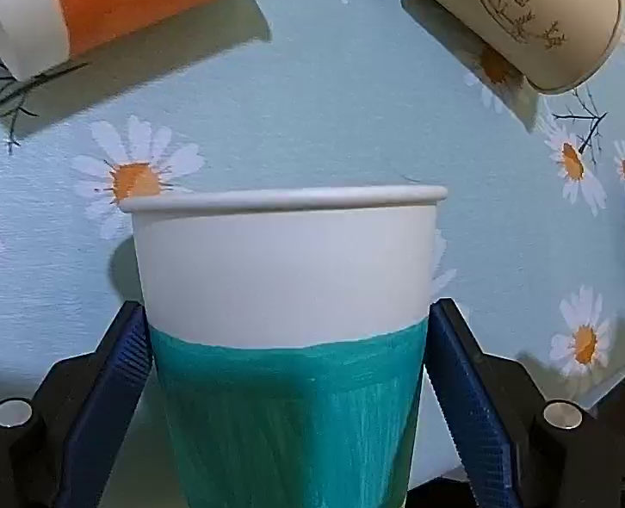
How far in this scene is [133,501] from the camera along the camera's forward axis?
0.458 ft

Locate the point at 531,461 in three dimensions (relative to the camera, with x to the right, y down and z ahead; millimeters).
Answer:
(34, 34, 75)

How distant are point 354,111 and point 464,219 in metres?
0.067

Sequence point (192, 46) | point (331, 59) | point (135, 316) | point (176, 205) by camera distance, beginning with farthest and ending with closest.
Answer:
1. point (331, 59)
2. point (192, 46)
3. point (135, 316)
4. point (176, 205)

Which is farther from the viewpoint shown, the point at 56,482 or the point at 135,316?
the point at 135,316

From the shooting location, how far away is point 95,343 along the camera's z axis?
139mm

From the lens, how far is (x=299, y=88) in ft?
0.593

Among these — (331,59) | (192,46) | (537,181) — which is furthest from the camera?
(537,181)

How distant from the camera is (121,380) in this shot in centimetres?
9.7

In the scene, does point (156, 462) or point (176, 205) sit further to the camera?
point (156, 462)

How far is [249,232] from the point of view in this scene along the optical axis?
8.8 cm

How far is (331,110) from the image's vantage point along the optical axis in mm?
187

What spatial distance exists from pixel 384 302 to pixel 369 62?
132mm

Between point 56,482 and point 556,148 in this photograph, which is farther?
point 556,148

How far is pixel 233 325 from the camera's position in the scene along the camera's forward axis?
9.2 cm

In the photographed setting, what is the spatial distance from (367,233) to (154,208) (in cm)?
3.8

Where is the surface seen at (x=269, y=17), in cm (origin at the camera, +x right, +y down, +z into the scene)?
(-1.5, -8.4, 17.7)

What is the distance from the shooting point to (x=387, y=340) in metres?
0.099

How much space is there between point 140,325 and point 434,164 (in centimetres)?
14.2

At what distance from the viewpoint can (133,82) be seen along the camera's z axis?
15.0cm

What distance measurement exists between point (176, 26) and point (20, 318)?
0.104m

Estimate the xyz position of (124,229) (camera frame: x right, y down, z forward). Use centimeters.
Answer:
(-5.4, -0.6, 14.6)

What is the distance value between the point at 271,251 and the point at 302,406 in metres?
0.029
